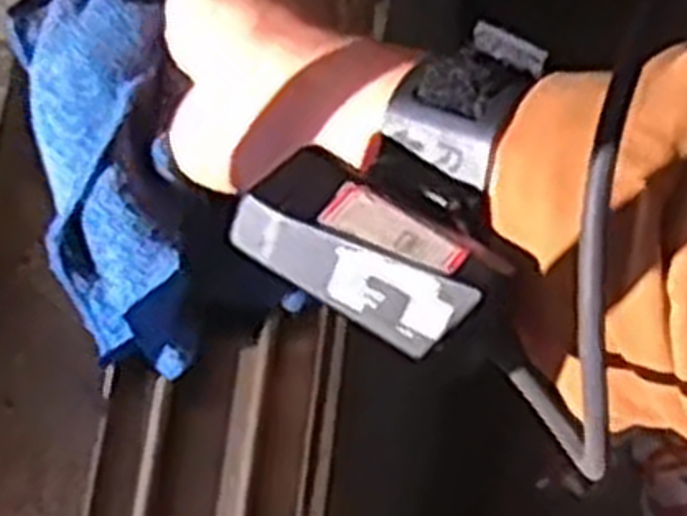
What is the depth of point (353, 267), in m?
0.327
